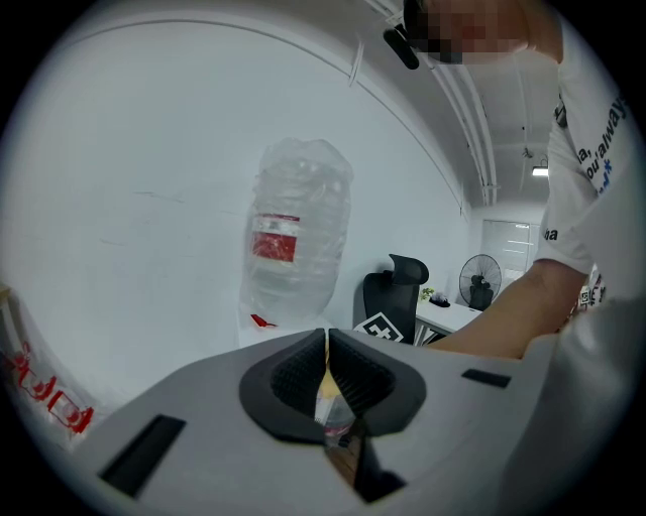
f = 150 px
(1) Estimate how far from the lens the red label at column 277, row 239 is. Use m.
Solution: 0.298 meters
(2) If you measured from the camera, would the point at column 420, row 243 or the upturned bottle at column 298, row 227 be closer?
Solution: The upturned bottle at column 298, row 227
(3) 0.3 meters — is the point at column 211, row 159 closer than that to the camera? Reply YES or NO.
Solution: NO
